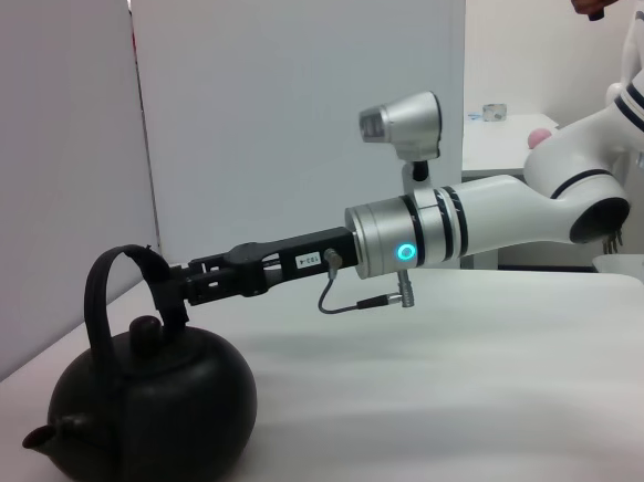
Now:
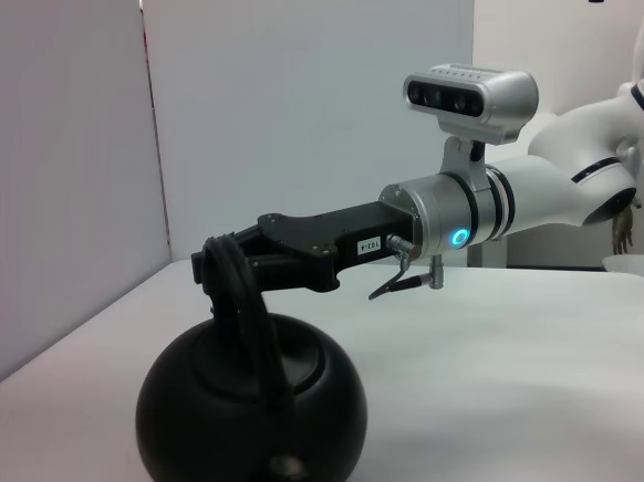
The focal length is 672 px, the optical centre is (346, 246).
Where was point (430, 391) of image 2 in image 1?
[423, 395]
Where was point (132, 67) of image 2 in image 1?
[120, 70]
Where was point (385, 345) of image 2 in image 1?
[377, 348]
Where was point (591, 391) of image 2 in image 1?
[583, 394]
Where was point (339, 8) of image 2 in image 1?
[329, 10]
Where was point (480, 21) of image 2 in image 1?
[470, 22]
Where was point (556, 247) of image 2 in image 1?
[546, 247]
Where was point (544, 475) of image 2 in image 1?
[537, 479]
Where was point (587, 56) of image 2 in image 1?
[576, 57]
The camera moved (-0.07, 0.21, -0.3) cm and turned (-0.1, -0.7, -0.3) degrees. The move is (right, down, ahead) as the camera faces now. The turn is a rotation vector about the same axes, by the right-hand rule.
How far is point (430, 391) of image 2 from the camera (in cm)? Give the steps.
In image 1: (423, 395)
Lens distortion: small
With the camera's turn undone = (423, 395) rotated by (0.1, 0.7, 0.3) degrees = (431, 394)
Disparity in y = 394 - 391 = 3 px, too small to triangulate
Depth: about 55.3 cm
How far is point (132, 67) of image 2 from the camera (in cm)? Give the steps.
In image 1: (120, 70)
Lens distortion: small
With the camera's turn undone = (120, 70) rotated by (0.1, 0.7, 0.3) degrees = (130, 68)
Disparity in x = 130 - 132 = -2 px, too small to triangulate
Depth: about 81.5 cm
